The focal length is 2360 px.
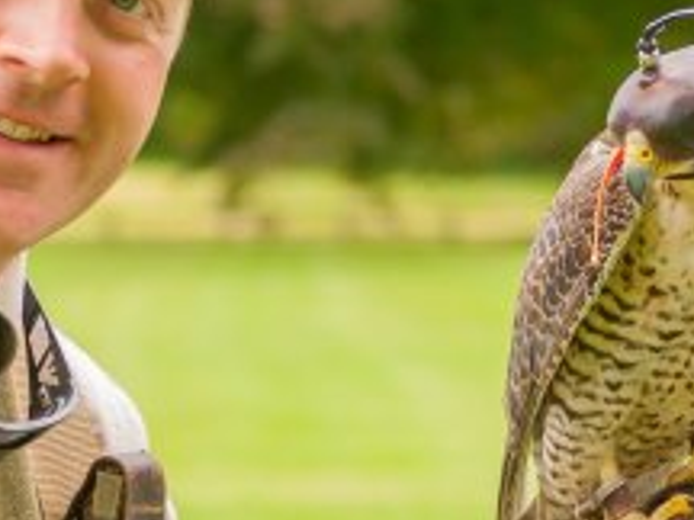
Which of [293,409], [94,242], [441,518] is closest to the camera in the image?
[441,518]

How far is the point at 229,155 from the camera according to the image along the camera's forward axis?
80.8 feet

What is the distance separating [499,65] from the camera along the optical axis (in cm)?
2635

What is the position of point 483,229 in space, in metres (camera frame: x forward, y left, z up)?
(26.58, -1.53, 0.34)

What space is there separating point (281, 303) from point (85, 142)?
14301 mm

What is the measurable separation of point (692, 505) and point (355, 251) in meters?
19.6

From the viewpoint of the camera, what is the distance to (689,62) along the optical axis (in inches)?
96.4

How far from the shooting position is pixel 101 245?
23280mm

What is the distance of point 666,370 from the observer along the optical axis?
2943 mm

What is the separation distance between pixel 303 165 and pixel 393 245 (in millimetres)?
1367

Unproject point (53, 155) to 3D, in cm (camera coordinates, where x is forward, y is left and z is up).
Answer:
(225, 27, 10)

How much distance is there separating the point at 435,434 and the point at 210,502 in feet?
5.69

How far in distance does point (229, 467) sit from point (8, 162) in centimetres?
774

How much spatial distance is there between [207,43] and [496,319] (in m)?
10.3

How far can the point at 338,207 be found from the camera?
29378 millimetres

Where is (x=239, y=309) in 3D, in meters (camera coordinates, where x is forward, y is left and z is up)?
(16.04, 0.72, -0.33)

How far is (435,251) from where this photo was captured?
866 inches

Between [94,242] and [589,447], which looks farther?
[94,242]

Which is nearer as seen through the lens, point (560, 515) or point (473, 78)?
point (560, 515)

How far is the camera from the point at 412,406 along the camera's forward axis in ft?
37.8

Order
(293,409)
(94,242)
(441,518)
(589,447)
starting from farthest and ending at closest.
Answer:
(94,242)
(293,409)
(441,518)
(589,447)

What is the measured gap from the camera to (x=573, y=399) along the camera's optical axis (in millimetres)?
3098

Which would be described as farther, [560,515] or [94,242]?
[94,242]
